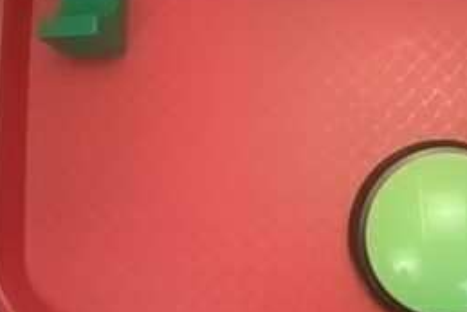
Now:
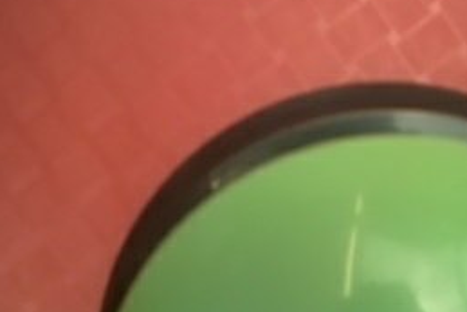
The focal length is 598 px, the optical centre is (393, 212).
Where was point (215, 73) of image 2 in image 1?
[368, 148]
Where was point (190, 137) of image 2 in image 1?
[364, 170]
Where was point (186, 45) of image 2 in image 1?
[358, 141]
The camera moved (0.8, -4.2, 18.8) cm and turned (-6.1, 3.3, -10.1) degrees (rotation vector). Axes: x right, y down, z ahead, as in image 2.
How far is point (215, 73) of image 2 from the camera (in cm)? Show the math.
Match in image 1: (368, 148)
Lens distortion: small
Without the rotation = (368, 148) rotated by (6.1, -3.3, 10.1) degrees = (350, 76)
Disparity in x = 350 - 215 = 135 px
Pixels from centre = 350 - 393 = -43 px
Depth = (focal length × move right - pixels from centre × move ahead) / disparity = (598 × 0.8 - (-43) × 18.8) / 135 = (478.4 - (-808.4)) / 135 = 1286.8 / 135 = 9.5 cm
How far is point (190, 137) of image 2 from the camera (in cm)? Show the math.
Match in image 1: (364, 170)
Lens distortion: small
Without the rotation = (364, 170) rotated by (6.1, -3.3, 10.1) degrees = (342, 98)
Disparity in x = 342 - 190 = 152 px
Pixels from centre = 342 - 393 = -51 px
Depth = (focal length × move right - pixels from centre × move ahead) / disparity = (598 × 0.8 - (-51) × 18.8) / 152 = (478.4 - (-958.8)) / 152 = 1437.2 / 152 = 9.5 cm
